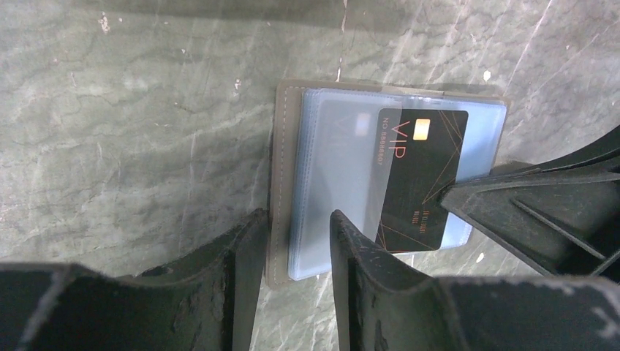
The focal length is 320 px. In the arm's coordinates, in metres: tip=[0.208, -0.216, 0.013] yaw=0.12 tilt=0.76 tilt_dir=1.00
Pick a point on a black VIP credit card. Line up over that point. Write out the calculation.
Black VIP credit card: at (420, 134)
Spot straight below the gripper: (290, 209)
Error right in the picture ~ 0.070 m
Error up in the picture ~ 0.033 m
Picture right, in the arm's axes = (cos(yaw), sin(yaw)) = (cos(0.12), sin(0.12)) = (0.993, 0.120)
Picture up, in the arm's axes = (-sin(yaw), cos(yaw)) = (-0.120, 0.993)
Move = error right * picture right + error up * picture up = 0.070 * (0.993, 0.120) + 0.033 * (-0.120, 0.993) = (0.066, 0.041) m
New position = tip + move = (0.208, -0.216) + (0.066, 0.041) = (0.274, -0.175) m
Length of the move = sqrt(0.066**2 + 0.041**2) = 0.078 m
Lined up before moving (within 0.02 m)? 0.078 >= 0.02, so no
